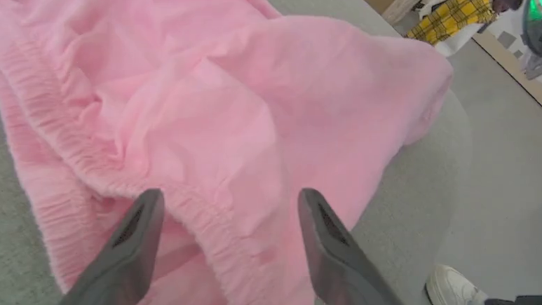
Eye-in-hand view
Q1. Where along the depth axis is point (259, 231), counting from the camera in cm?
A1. 14.0 centimetres

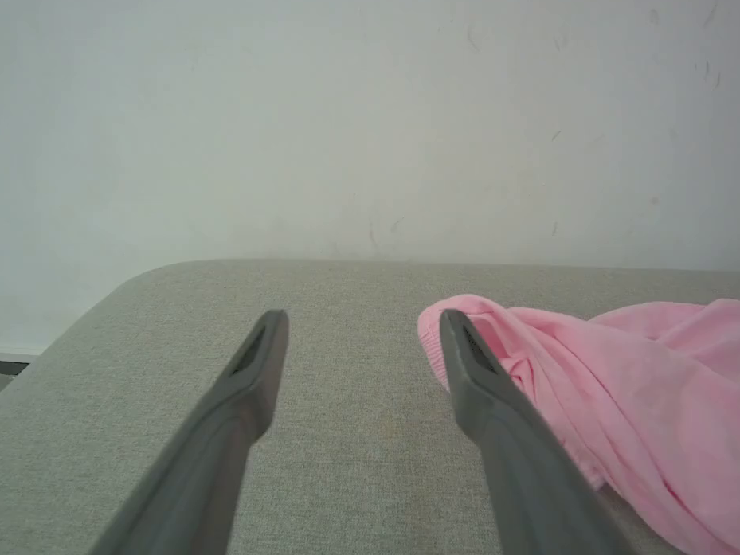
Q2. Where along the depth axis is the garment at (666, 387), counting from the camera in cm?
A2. 20.5 centimetres

